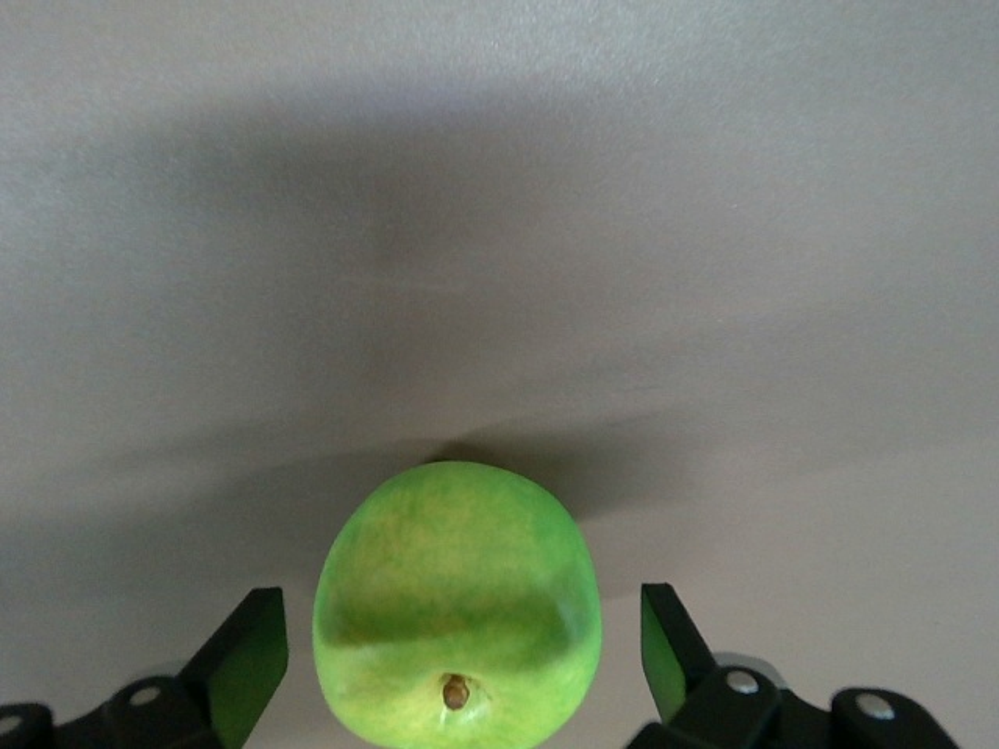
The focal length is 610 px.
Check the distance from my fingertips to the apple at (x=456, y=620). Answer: 1.8 cm
